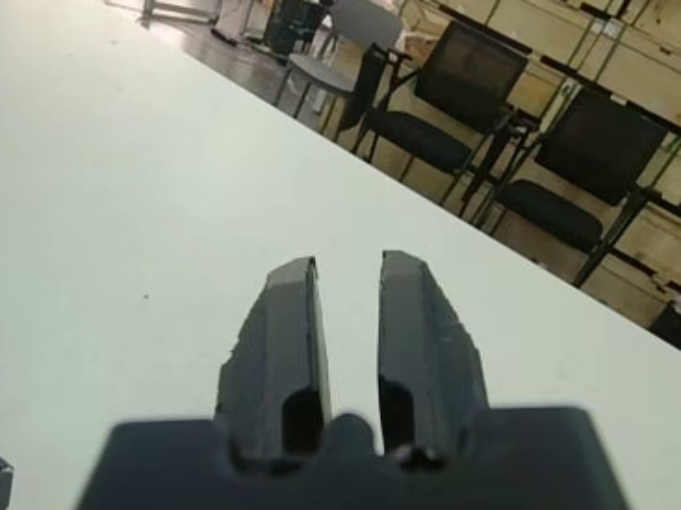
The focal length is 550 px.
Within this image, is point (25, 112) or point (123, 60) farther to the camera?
point (123, 60)

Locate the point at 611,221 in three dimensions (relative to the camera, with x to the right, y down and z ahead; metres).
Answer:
(1.307, -0.161, 2.625)

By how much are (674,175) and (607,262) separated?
51.1 centimetres

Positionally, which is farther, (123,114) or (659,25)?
(659,25)

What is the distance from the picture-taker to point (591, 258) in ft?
8.009

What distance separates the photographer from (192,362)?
27.9 cm

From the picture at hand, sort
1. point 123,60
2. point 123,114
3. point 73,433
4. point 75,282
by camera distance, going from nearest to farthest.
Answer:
1. point 73,433
2. point 75,282
3. point 123,114
4. point 123,60

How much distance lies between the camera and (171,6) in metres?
4.109

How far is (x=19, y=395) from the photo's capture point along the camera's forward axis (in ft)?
0.742

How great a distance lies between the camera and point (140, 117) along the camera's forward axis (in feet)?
1.674

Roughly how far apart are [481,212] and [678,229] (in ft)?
3.178

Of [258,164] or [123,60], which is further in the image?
[123,60]

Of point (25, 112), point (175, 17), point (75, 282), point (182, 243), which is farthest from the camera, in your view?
point (175, 17)

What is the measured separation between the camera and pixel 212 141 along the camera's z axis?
21.01 inches

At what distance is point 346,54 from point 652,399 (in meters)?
2.710

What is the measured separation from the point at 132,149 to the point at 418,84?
101.85 inches

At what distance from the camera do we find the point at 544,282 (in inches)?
22.64

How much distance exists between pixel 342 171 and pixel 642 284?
262.8 centimetres

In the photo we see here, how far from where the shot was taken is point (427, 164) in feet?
8.385

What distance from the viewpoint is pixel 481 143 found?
265.0 cm

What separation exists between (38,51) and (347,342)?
1.421 feet

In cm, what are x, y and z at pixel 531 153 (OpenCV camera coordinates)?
(94.4, -50.2, 272.2)

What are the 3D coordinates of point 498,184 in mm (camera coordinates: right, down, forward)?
(770, -343, 2687)
